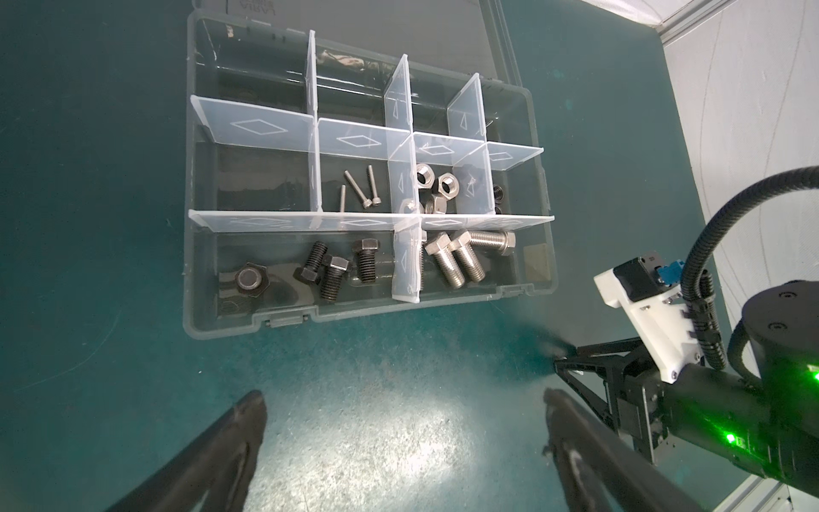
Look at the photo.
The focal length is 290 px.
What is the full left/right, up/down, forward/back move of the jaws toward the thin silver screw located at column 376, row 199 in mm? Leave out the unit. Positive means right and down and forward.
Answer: [-22, -7, 189]
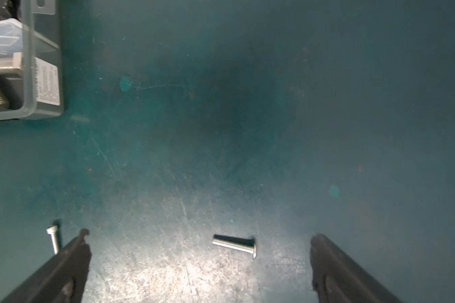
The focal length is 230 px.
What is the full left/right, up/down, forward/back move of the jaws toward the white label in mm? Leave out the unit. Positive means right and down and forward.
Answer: [-128, -15, 125]
